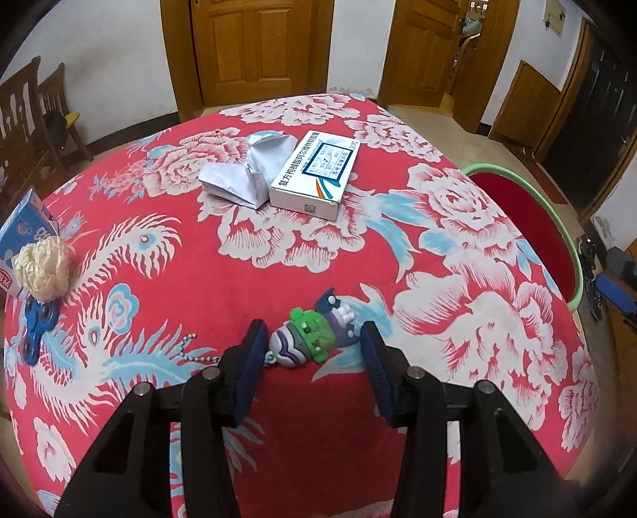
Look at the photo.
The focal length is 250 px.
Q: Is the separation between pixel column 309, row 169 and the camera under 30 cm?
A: yes
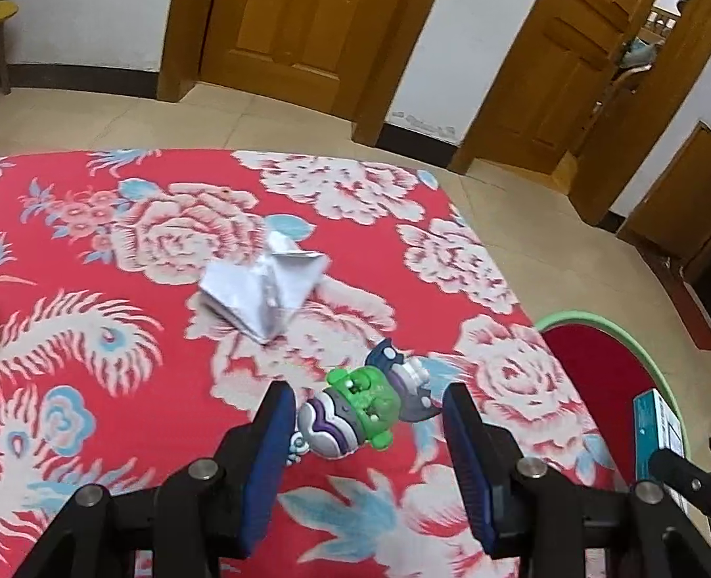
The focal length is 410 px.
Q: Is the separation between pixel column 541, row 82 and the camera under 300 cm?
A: yes
